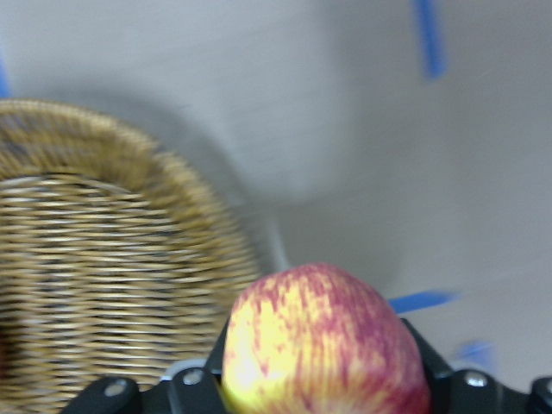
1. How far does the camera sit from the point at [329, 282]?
12.7 centimeters
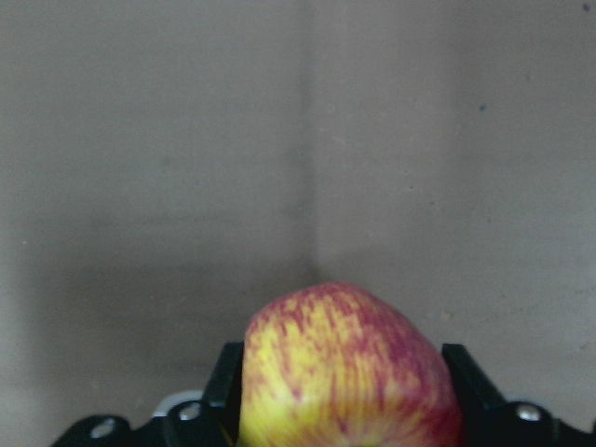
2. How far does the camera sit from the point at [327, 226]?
15.6 centimeters
